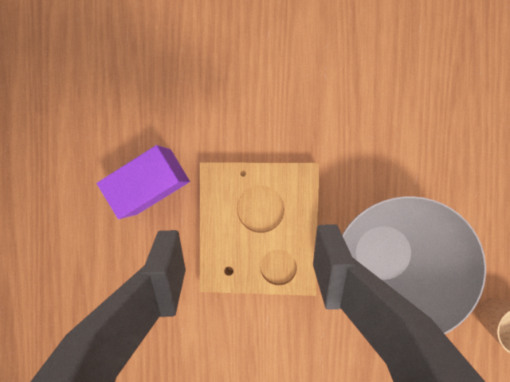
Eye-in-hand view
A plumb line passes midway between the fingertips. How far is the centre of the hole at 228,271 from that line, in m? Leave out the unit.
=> 0.077
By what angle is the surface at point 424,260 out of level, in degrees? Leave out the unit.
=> 52
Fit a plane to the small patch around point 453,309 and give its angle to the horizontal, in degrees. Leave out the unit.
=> 70
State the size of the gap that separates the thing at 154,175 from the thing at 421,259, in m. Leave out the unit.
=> 0.166
